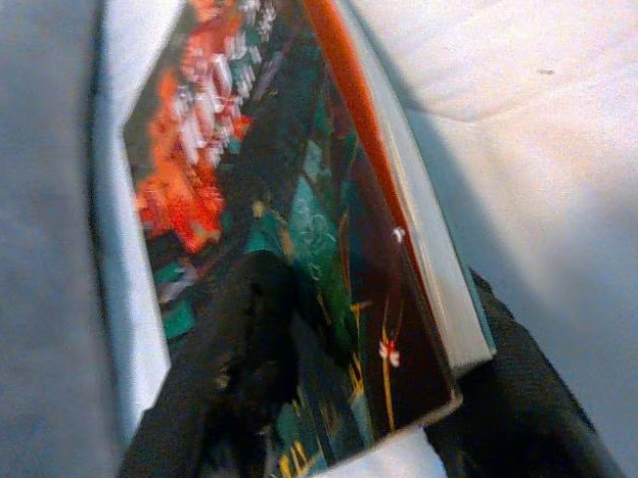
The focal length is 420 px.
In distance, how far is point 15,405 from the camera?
7.37 inches

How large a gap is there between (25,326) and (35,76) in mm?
159

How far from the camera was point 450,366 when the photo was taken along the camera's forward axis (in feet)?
0.214

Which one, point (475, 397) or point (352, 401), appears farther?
point (352, 401)

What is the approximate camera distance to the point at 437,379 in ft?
0.218

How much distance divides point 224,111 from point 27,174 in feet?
0.485

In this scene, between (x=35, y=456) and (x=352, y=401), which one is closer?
(x=352, y=401)

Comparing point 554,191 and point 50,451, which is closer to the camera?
point 554,191

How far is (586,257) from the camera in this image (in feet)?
0.306

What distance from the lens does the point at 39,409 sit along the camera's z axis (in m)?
0.194

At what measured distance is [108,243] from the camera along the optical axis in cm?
23.9

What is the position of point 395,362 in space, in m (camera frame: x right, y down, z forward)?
(0.013, 0.022, 0.074)

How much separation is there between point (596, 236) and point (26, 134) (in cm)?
28.0

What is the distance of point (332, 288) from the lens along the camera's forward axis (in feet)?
0.313

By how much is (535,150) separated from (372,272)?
5.5cm

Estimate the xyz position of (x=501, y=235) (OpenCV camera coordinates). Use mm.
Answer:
(45, -1, 102)

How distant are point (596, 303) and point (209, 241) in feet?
0.406

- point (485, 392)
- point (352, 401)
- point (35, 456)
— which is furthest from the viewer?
point (35, 456)

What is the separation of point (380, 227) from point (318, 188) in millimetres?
27

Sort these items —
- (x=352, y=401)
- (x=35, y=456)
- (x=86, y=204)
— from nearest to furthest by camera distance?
(x=352, y=401) < (x=35, y=456) < (x=86, y=204)

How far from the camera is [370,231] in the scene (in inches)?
3.40

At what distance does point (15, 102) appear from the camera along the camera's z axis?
24.1 cm

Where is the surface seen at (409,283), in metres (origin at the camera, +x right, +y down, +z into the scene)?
(0.016, 0.008, 0.074)
